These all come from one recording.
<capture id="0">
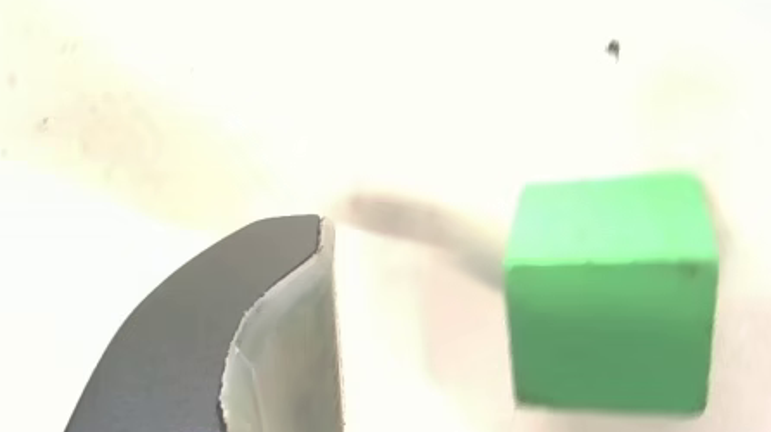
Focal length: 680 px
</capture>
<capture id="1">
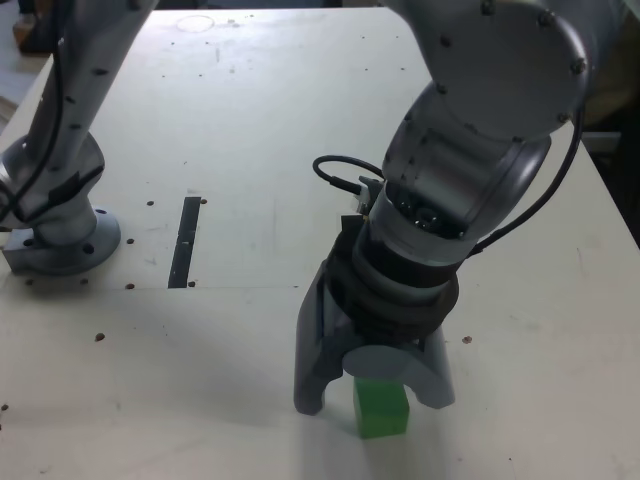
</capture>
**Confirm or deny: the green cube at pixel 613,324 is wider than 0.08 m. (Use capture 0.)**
no

